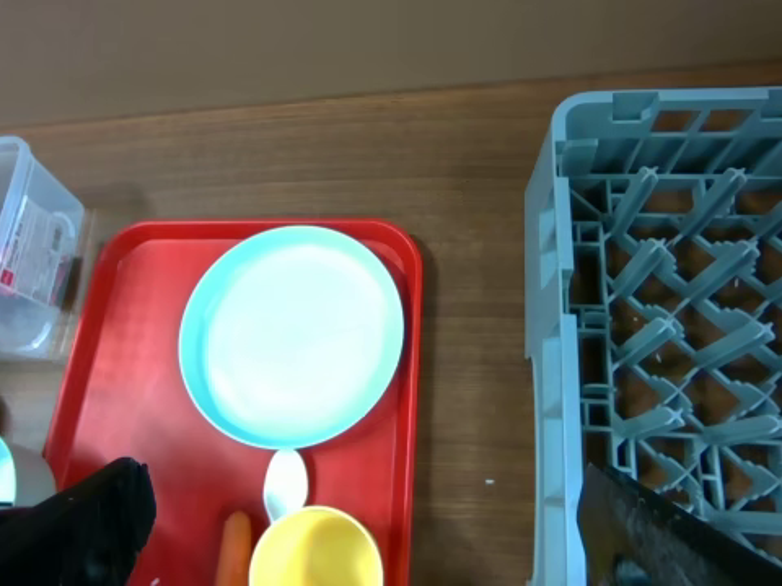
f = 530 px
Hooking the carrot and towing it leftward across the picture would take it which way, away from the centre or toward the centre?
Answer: away from the centre
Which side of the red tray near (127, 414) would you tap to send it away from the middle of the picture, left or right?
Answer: right
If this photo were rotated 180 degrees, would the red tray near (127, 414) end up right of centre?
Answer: yes
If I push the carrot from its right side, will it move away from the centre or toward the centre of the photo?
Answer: away from the centre
